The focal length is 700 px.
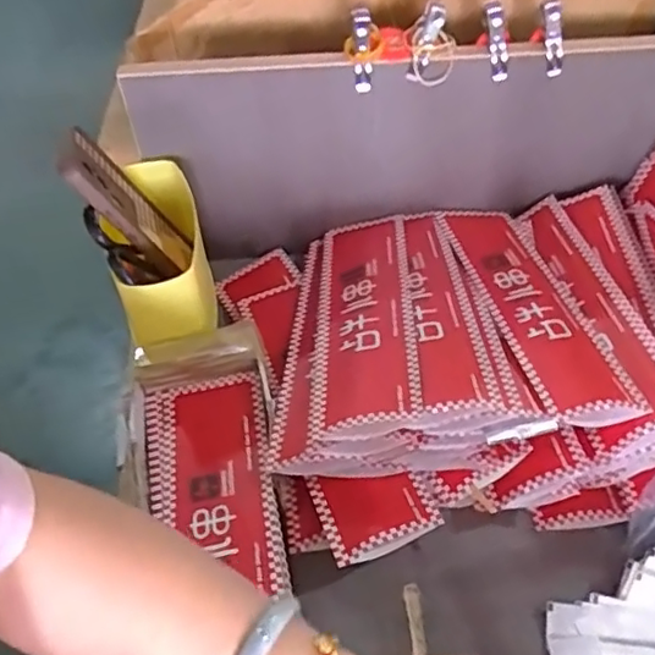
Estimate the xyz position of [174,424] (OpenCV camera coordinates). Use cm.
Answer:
(-11.7, 7.4, 54.3)

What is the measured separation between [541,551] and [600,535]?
43 mm

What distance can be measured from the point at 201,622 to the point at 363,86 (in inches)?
16.43

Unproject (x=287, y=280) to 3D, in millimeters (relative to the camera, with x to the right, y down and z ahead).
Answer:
(-36, -43, 650)

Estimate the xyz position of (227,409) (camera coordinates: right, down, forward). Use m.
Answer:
(-0.076, 0.064, 0.544)

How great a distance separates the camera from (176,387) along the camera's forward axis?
55.7cm

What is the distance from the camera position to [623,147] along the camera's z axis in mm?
620

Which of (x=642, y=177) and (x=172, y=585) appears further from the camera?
(x=642, y=177)

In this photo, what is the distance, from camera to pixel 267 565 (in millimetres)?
457

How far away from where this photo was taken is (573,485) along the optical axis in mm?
475

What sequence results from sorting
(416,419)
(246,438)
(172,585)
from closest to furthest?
(172,585) < (416,419) < (246,438)

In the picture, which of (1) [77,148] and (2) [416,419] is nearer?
(2) [416,419]

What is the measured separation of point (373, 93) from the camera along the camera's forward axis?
57.4 centimetres

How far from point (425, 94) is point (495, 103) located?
0.201 feet

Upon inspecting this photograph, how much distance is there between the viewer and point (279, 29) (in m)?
0.641

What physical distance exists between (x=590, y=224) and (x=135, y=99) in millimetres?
400

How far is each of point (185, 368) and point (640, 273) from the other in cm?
37.4

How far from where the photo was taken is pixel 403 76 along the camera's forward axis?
56.2cm

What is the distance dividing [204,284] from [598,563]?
0.346 meters

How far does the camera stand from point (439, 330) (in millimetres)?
518

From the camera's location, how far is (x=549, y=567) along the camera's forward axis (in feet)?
1.584

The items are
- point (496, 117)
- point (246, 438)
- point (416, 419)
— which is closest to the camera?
point (416, 419)

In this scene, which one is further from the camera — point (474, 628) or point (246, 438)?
point (246, 438)
